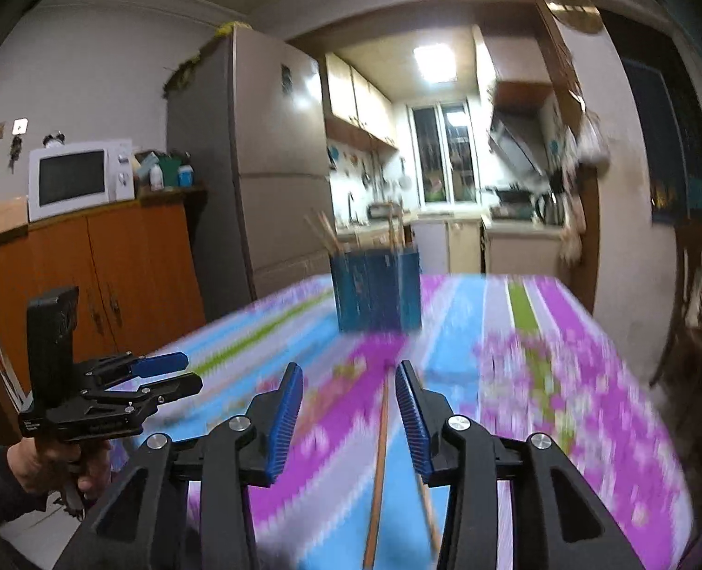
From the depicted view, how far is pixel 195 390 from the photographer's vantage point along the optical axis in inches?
7.83

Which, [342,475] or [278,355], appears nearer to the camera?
[342,475]

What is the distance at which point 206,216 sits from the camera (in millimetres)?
1030

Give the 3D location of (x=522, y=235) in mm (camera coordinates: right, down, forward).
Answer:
(933, -278, 1344)

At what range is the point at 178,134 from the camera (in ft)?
3.415

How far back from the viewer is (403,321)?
0.449 m

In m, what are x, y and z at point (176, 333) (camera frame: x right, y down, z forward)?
(-0.657, 0.179, 0.927)

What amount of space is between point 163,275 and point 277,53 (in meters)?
1.047

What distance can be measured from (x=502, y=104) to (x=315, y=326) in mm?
2020

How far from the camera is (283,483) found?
0.625 feet

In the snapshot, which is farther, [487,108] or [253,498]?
[487,108]

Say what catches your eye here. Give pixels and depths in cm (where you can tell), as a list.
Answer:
- microwave (78, 178)
- fridge (265, 162): 96.7 cm
- orange cabinet (101, 265): 65.3 cm

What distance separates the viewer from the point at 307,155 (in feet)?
3.841

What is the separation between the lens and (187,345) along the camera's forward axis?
0.491 m

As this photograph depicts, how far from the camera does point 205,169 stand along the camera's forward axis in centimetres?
97.5

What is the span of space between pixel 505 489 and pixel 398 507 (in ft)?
0.271

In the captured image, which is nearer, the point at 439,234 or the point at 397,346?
the point at 397,346

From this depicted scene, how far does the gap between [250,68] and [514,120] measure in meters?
1.839
